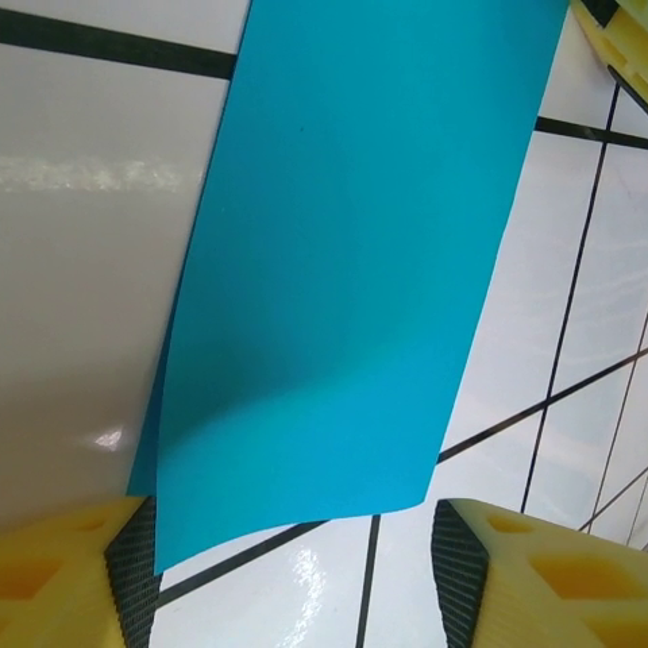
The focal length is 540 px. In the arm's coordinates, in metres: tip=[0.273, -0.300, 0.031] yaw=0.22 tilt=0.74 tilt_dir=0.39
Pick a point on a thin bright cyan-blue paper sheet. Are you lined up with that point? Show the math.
Thin bright cyan-blue paper sheet: at (378, 120)
Going straight down, the gripper lands at: (228, 469)
Error right in the picture ≈ 0.040 m
Error up in the picture ≈ 0.067 m
Picture right, in the arm's axes = (cos(yaw), sin(yaw)) = (cos(0.22), sin(0.22)) = (0.976, 0.218)
Picture up, in the arm's axes = (-sin(yaw), cos(yaw)) = (-0.218, 0.976)
Move = error right × picture right + error up × picture up = 0.040 × (0.976, 0.218) + 0.067 × (-0.218, 0.976) = (0.024, 0.074) m
Goal = tip + move = (0.273, -0.300) + (0.024, 0.074) = (0.297, -0.226) m
Distance to move = √(0.024² + 0.074²) = 0.078 m
Lined up (within 0.02 m)? 0.078 ≥ 0.02, so no
